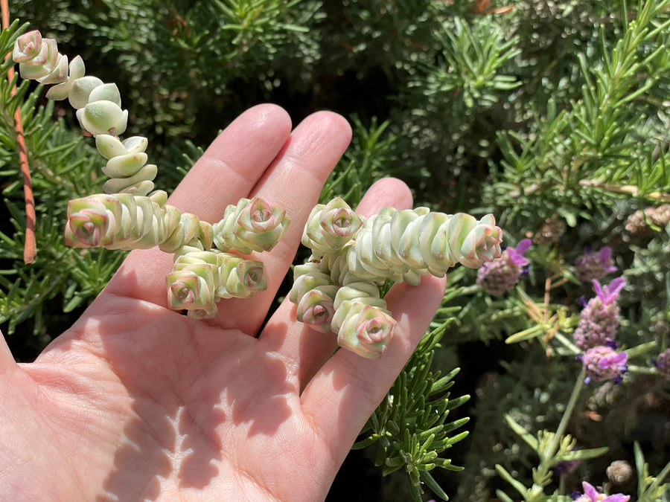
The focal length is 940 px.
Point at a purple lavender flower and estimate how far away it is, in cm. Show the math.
Location: (599, 316)
Edge pixels: (584, 349), (617, 277)
Size in pixels = sqrt((617 - 584)^2 + (349 - 277)^2) = 79 px
Real size: about 2.9 cm
Depth = focal length * real size / size in pixels = 940 * 2.9 / 79 = 34.5 cm
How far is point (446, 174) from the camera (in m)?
0.410
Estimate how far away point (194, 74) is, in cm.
38.1
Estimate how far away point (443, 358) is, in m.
0.376
